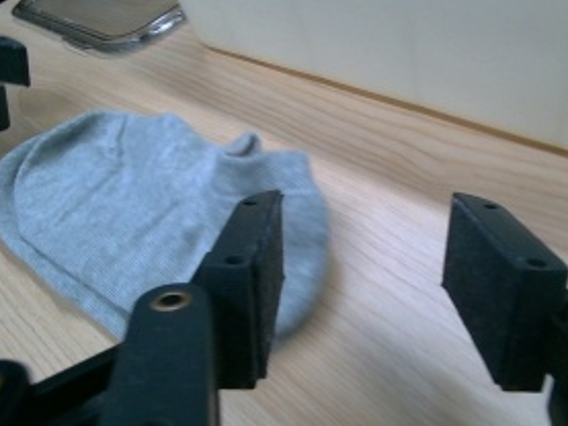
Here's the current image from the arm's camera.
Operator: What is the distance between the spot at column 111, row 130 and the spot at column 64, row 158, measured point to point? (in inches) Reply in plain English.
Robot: The direct distance between the spot at column 111, row 130 and the spot at column 64, row 158 works out to 1.0 inches.
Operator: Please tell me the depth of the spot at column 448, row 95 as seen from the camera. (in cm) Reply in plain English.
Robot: The spot at column 448, row 95 lies at roughly 16.6 centimetres from the camera.
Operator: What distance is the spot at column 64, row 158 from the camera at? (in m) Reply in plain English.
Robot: From the lens, the spot at column 64, row 158 is about 0.219 metres away.
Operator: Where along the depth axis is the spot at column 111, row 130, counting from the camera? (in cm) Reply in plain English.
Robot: The distance from the camera to the spot at column 111, row 130 is 22.2 centimetres.
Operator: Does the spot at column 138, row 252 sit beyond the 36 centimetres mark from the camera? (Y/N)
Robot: N
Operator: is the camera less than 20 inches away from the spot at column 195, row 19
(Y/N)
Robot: Y
